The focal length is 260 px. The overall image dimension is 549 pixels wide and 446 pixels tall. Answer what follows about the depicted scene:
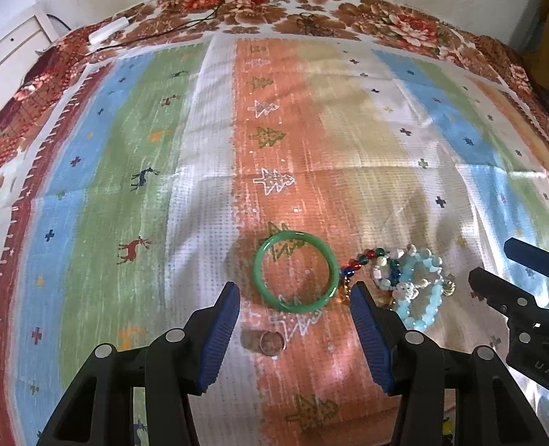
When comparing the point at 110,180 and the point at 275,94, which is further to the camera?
the point at 275,94

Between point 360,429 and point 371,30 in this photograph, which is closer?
point 360,429

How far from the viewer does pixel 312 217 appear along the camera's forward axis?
0.790 ft

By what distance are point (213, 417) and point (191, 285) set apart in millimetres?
109

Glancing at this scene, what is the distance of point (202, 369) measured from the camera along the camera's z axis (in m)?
0.063

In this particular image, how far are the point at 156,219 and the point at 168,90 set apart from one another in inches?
9.73

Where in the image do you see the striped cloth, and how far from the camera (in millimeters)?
[290,138], 294 millimeters

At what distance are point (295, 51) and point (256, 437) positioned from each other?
57.9 cm

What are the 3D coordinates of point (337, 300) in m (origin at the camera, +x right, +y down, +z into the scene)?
(0.052, 0.064, 0.200)

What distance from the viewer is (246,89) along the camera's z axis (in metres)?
0.346

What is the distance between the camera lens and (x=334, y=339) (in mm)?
182

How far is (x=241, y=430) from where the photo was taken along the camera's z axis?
0.141 metres

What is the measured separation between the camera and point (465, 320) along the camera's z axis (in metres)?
0.183

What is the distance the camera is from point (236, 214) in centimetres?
23.7

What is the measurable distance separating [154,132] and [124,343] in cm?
25.1

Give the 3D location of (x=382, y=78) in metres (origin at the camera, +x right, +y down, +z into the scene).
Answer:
(0.199, -0.276, 0.394)

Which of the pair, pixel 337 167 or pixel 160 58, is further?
pixel 160 58

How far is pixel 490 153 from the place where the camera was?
1.008 feet
